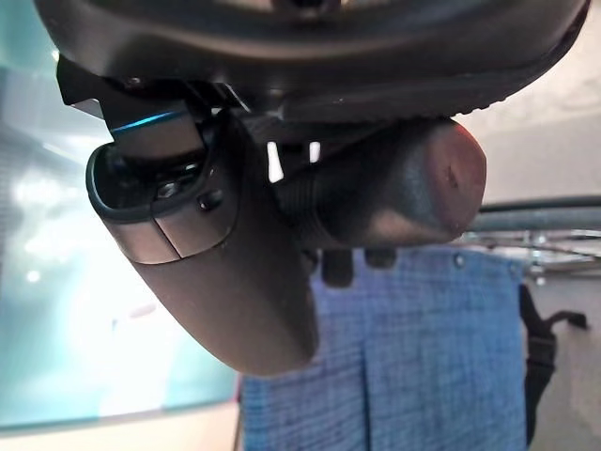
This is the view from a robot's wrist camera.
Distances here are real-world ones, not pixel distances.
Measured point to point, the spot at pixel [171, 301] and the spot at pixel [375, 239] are 5.8 centimetres apart.
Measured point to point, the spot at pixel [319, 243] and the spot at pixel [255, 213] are 3.1 centimetres apart.
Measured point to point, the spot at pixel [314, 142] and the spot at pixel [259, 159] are 2.8 centimetres apart.
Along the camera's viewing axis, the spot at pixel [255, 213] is 7.0 centimetres out.
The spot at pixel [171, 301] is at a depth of 7.3 centimetres.
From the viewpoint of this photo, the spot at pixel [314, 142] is 9.4 centimetres away.
